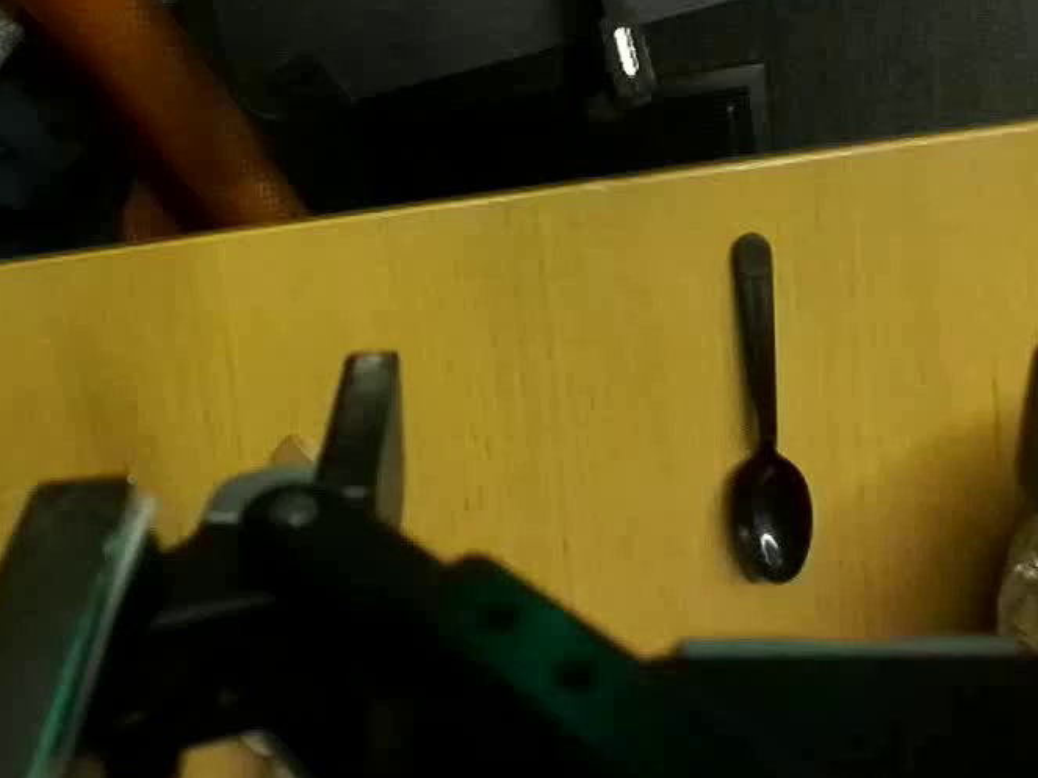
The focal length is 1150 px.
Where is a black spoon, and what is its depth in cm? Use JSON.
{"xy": [767, 486], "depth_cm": 52.4}
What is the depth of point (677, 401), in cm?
52.9
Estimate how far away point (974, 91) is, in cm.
135.0
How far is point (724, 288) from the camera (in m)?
0.52
